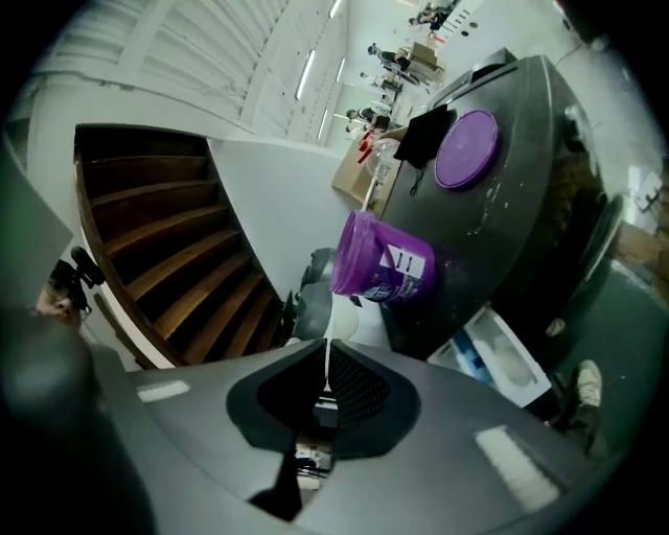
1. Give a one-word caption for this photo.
Workshop
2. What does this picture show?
A wide-angle view from a gripper shows a purple tub near a dark surface with a round purple object on it, with a wooden staircase to the left and a white room beyond.
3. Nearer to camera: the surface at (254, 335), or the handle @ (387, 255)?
Of the surface at (254, 335) and the handle @ (387, 255), the lower depth value goes to the handle @ (387, 255).
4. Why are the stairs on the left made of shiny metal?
The stairs on the left aren't metal; they look like brown wood.
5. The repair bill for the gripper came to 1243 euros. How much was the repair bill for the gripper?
The repair bill for the gripper was 1243 euros.
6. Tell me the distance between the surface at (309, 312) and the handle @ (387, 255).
Taking depth into account, the surface at (309, 312) and the handle @ (387, 255) are 39.8 centimeters apart.
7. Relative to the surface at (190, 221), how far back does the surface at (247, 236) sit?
Seen from the camera, the surface at (247, 236) lies further off than the surface at (190, 221) by about 62.5 centimeters.
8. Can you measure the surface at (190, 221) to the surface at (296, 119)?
A string stretched from the surface at (190, 221) to the surface at (296, 119) would measure 370.3 centimeters.
